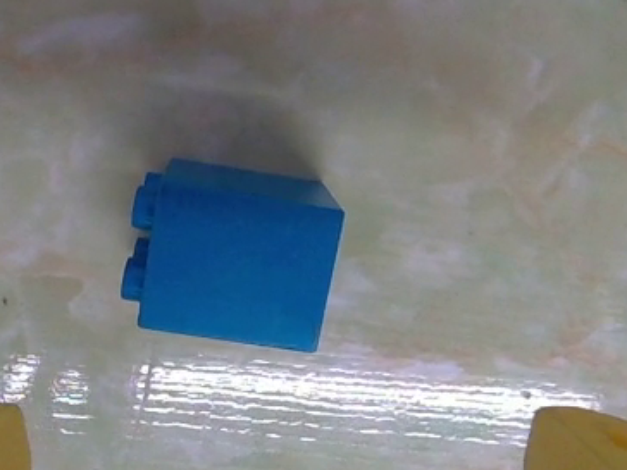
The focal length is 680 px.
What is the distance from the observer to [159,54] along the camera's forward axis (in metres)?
0.157

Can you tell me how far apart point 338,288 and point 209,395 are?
0.044 m

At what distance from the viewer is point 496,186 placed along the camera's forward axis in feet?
0.578

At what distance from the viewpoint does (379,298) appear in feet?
0.590

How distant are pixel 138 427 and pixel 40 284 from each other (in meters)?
0.046

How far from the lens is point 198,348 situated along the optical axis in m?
0.177

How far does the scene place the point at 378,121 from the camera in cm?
16.8

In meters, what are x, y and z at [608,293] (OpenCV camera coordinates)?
(0.079, 0.015, 0.188)

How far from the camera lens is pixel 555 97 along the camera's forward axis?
172 mm

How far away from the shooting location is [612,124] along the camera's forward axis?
0.176m

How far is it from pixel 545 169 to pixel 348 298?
0.060 m

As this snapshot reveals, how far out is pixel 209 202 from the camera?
13.7cm

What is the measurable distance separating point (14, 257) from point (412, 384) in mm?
109

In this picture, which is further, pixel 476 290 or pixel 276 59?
pixel 476 290

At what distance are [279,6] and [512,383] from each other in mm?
118

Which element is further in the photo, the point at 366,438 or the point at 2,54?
the point at 366,438

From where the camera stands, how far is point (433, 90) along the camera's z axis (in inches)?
6.60

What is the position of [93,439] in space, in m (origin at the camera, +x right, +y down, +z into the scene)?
(-0.058, 0.054, 0.179)

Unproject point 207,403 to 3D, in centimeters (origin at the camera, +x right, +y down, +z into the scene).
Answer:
(-2.8, 4.4, 18.1)

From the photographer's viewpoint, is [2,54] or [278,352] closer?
[2,54]

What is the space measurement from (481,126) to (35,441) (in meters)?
0.141
